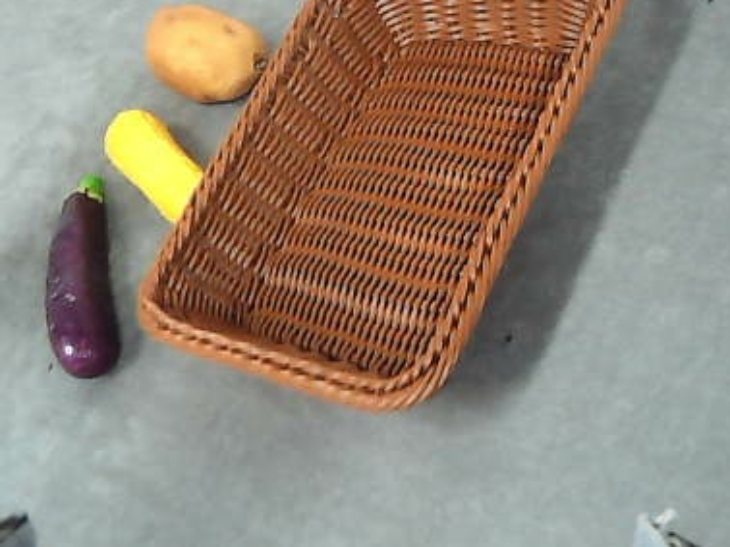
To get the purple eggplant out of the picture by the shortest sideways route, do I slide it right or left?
left
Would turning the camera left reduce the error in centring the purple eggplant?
yes
